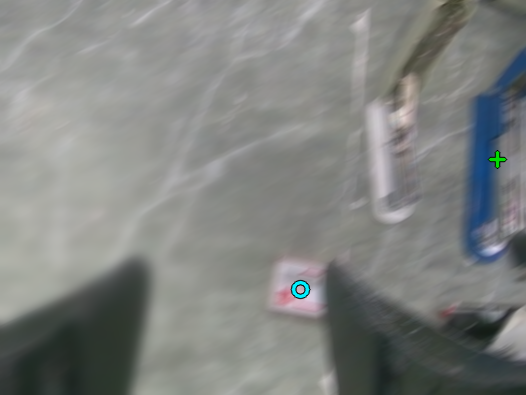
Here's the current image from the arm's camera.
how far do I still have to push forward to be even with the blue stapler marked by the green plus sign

20.6 cm in the pointing direction.

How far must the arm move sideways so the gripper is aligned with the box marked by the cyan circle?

4.1 cm right or so.

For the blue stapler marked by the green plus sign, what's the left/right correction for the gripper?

Roughly 21.4 cm right for the blue stapler marked by the green plus sign.

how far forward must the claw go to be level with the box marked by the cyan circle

Around 9.3 cm forward.

